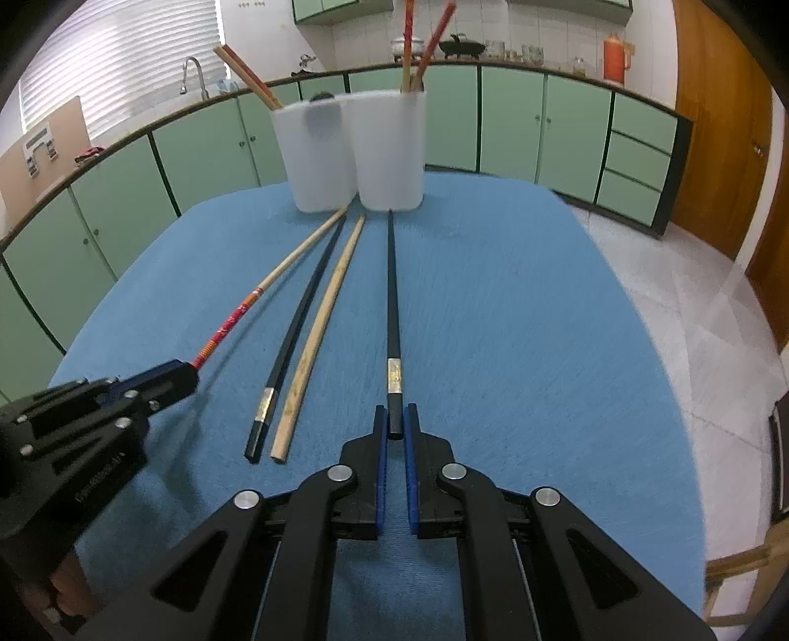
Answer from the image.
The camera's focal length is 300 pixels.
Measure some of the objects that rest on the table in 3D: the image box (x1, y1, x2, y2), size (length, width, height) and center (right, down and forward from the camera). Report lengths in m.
1. black chopstick: [387, 210, 403, 440]; [0.166, 0.007, 0.016]; [0.000, -0.006, 0.182] m

